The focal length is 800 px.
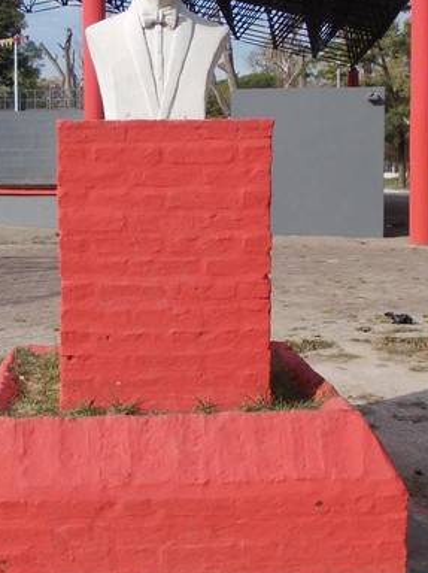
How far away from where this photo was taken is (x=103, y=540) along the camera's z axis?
256 cm

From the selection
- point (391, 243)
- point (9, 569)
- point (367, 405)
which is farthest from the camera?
point (391, 243)

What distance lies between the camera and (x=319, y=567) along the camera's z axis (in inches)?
105

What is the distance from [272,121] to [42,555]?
161 cm

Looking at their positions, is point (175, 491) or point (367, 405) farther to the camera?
point (367, 405)

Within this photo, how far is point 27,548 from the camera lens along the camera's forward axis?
2538 millimetres

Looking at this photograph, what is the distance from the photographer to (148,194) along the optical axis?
108 inches

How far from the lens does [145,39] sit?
10.2 feet

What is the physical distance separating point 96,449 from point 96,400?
0.89 ft

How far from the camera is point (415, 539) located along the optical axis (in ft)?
10.0

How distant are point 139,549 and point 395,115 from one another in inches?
1539

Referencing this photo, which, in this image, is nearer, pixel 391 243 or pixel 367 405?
pixel 367 405

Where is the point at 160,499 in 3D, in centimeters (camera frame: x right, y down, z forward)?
(-17, 66, 255)

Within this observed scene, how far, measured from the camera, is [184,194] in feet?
9.05

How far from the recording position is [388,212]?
20867mm

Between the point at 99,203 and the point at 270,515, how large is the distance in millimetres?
1174

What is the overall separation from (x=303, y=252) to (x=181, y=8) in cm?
891

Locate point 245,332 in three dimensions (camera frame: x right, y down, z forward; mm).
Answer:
(108, 158, 2860)

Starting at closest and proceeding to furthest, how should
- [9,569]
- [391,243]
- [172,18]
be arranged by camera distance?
1. [9,569]
2. [172,18]
3. [391,243]

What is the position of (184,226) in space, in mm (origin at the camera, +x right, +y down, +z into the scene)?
(-106, -212, 2775)

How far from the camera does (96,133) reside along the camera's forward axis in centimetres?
271

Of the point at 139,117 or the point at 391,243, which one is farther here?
the point at 391,243

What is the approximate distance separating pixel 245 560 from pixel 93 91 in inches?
412
